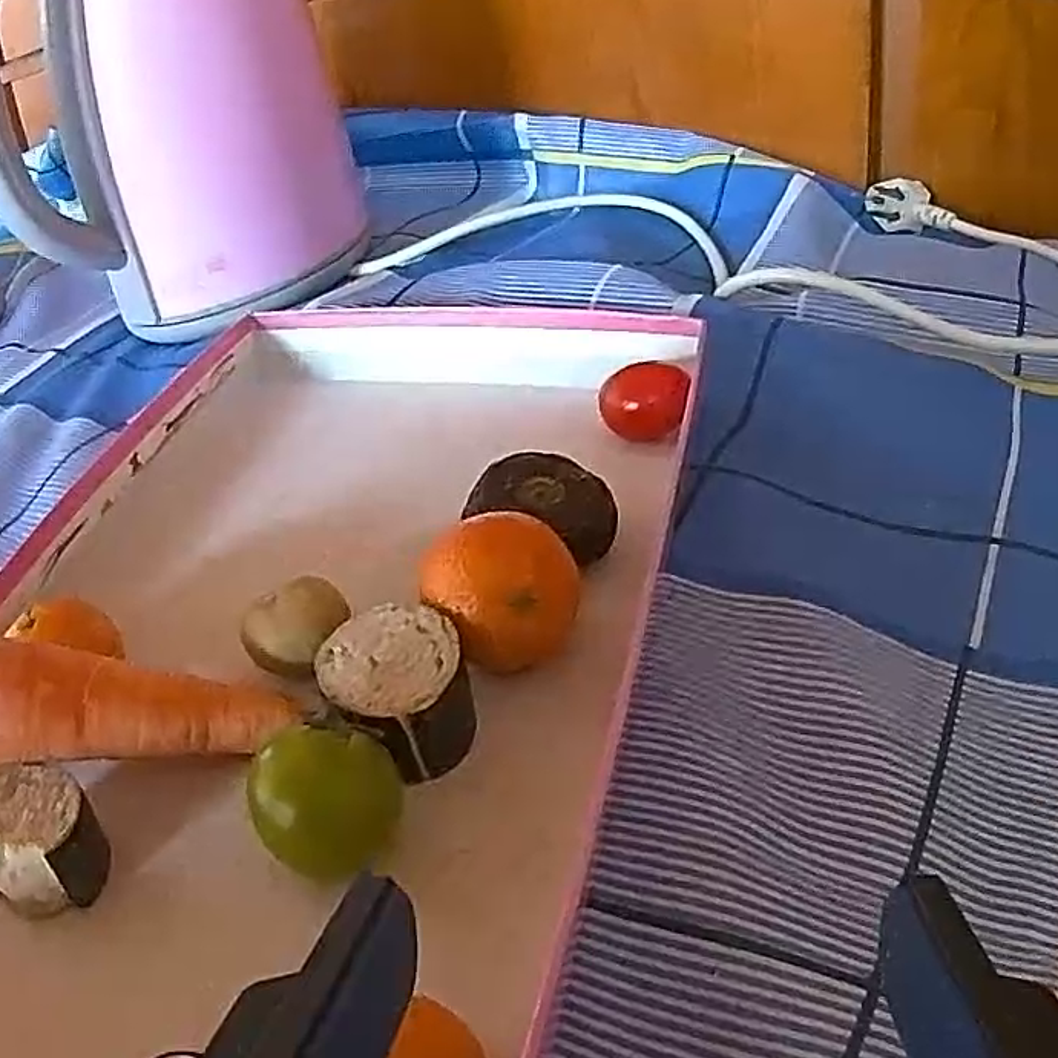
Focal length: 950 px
Prompt: When you look at this photo, can you tell me which of the two, the pink-rimmed tray near (321, 443) or the green fruit near (321, 788), is positioned farther away from the camera that took it? Use a full sentence.
Response: Between the pink-rimmed tray near (321, 443) and the green fruit near (321, 788), the more distant from the lens is the pink-rimmed tray.

Prompt: How wide is the green fruit near (321, 788) from the gripper's point of view? Use a full sentence.
Response: From the image, the width of the green fruit near (321, 788) is estimated at 3.2 cm.

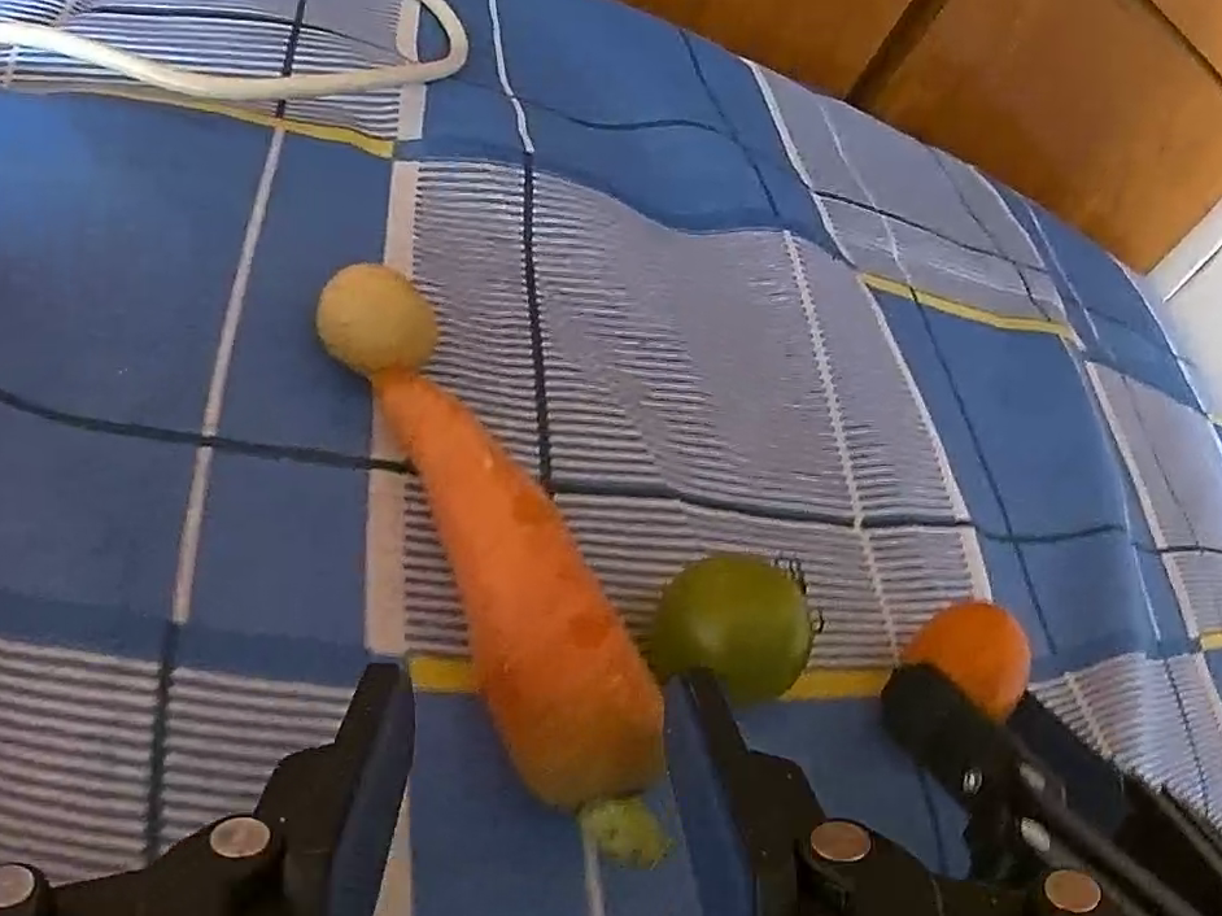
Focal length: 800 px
Prompt: When you look at this photo, can you tell me which of the two, the small potato near (372, 313) or the carrot near (567, 687), is positioned farther away from the camera that took it? Use a full sentence.
Response: Between the small potato near (372, 313) and the carrot near (567, 687), the more distant from the lens is the small potato.

Prompt: How wide is the small potato near (372, 313) from the gripper's point of view? Use a full sentence.
Response: From the image, the width of the small potato near (372, 313) is estimated at 2.6 cm.

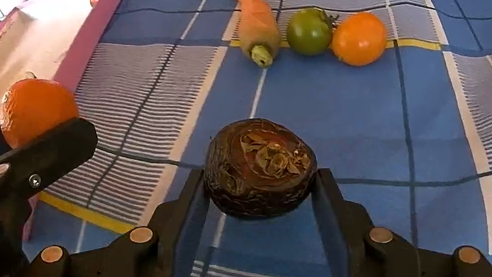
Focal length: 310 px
Prompt: When you look at this photo, can you tell me which of the two, the dark brown wrinkled fruit near (259, 168) or the carrot near (259, 34), is positioned farther away from the camera that took it? Use a full sentence.
Response: Between the dark brown wrinkled fruit near (259, 168) and the carrot near (259, 34), the more distant from the lens is the carrot.

Prompt: How wide is the dark brown wrinkled fruit near (259, 168) from the gripper's point of view? Use a full sentence.
Response: From the image, the width of the dark brown wrinkled fruit near (259, 168) is estimated at 4.1 cm.

